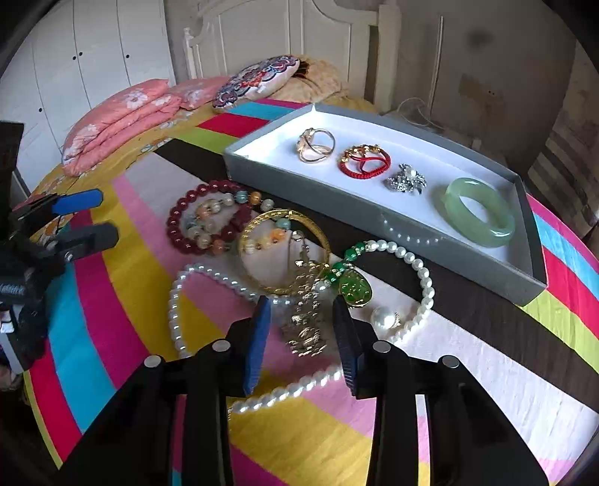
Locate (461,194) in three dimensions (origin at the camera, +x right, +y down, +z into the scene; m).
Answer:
(0.156, -0.051, 0.182)

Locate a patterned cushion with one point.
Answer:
[258, 78]

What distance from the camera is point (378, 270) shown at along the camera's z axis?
146 mm

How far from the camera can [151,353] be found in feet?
0.367

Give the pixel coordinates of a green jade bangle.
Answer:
[479,213]

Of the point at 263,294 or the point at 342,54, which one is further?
the point at 342,54

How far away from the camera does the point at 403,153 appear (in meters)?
0.235

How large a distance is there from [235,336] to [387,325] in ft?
0.260

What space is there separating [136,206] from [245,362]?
0.227 meters

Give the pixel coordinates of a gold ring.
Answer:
(316, 149)

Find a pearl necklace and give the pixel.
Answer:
[423, 276]

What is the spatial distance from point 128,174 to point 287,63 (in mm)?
714

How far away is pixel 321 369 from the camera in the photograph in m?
0.109

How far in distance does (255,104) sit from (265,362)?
1.454ft

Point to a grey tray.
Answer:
(261,157)

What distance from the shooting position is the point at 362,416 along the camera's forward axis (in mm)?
91

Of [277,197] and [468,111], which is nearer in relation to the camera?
[277,197]

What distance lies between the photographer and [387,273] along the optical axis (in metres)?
0.144

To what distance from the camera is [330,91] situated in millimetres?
768

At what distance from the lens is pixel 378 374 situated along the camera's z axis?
0.212 ft

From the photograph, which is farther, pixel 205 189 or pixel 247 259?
pixel 205 189

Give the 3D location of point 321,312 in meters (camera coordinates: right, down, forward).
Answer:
(0.011, 0.037, 0.127)

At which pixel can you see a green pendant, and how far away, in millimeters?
(354,289), 132 millimeters
